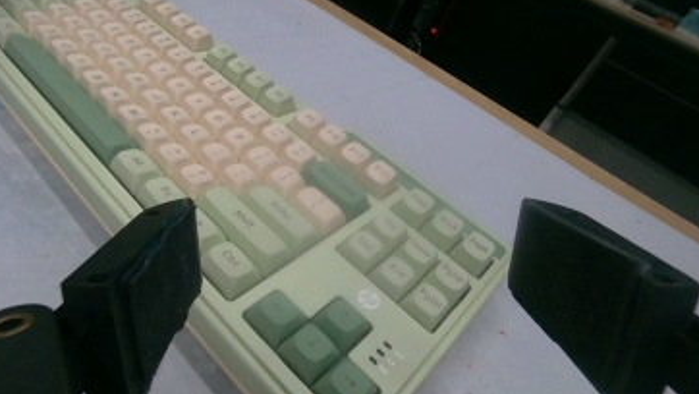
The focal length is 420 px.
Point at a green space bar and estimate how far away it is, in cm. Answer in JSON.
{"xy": [99, 130], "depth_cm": 20.7}
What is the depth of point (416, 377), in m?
0.17
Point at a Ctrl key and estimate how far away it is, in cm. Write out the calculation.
Position in the image: (230, 271)
Edge pixels: (212, 249), (246, 289)
Size in the image = √((246 - 212)² + (289 - 249)²) = 52 px
Physical size ≈ 2.1 cm
Distance = focal length × physical size / size in the image = 420 × 2.1 / 52 = 17.0 cm
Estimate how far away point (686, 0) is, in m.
1.09
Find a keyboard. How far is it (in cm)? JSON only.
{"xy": [354, 271], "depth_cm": 19.3}
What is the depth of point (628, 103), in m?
1.38
